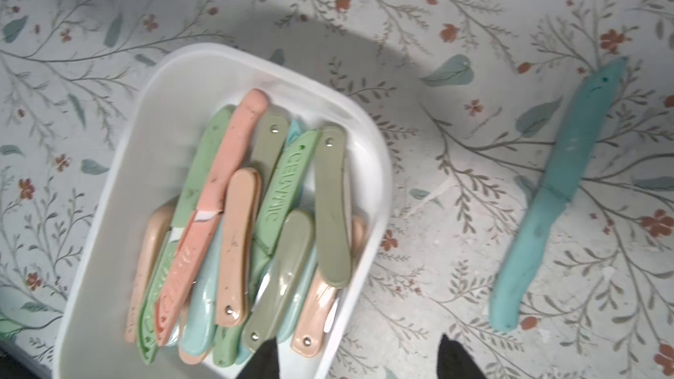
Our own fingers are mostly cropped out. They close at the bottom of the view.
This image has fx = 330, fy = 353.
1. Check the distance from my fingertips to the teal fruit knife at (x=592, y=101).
19.5 cm
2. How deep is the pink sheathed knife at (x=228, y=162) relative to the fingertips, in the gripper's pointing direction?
14.5 cm
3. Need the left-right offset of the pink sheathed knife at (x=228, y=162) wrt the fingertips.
Left: 9.8 cm
